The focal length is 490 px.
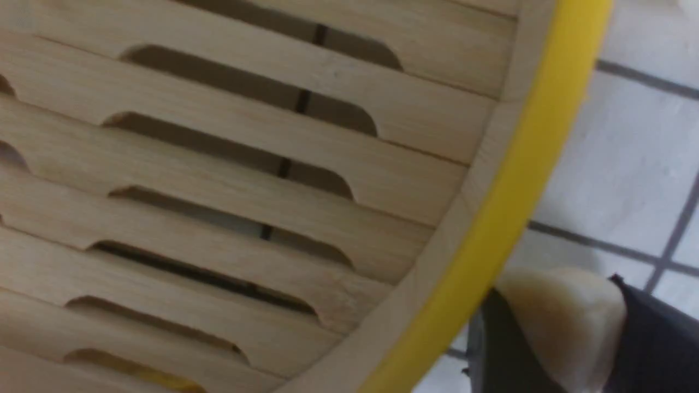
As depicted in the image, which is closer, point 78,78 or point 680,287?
point 78,78

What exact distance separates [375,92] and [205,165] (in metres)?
0.039

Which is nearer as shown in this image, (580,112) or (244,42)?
(244,42)

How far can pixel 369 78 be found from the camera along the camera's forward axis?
0.314 feet

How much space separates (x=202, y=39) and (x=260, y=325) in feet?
0.203

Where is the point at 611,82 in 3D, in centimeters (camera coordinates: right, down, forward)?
(6.0, -2.9, 11.8)

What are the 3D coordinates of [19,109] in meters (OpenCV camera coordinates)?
(-0.072, -0.020, 0.105)

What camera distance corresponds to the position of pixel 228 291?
0.112 meters

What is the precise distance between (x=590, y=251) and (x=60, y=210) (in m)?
0.126

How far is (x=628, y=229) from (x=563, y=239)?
0.61 inches

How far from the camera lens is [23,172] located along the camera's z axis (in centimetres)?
10.8

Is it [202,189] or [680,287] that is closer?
[202,189]

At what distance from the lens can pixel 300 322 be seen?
0.362ft

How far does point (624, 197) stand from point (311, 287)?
80 millimetres

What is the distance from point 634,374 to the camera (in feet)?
0.314

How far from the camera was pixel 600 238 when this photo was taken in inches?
4.93

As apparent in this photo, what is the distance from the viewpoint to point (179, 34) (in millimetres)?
99

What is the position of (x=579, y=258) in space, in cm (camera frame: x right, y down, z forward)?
(5.6, 1.4, 12.7)

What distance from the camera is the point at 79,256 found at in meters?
0.112

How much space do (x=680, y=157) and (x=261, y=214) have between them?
0.100 meters

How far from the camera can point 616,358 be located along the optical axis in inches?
4.03
